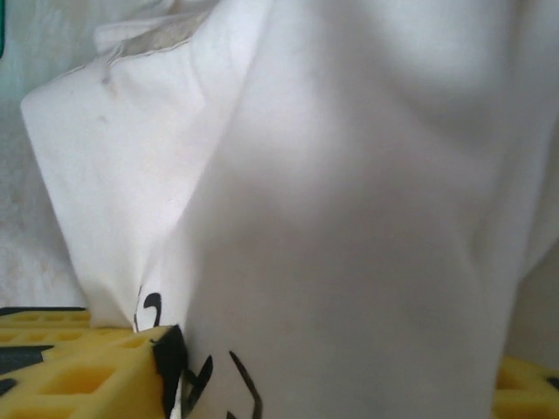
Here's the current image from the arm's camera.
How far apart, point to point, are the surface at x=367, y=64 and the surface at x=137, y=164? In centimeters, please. 9 centimetres
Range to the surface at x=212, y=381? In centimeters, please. 8 centimetres
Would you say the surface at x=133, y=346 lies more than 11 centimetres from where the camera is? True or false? false
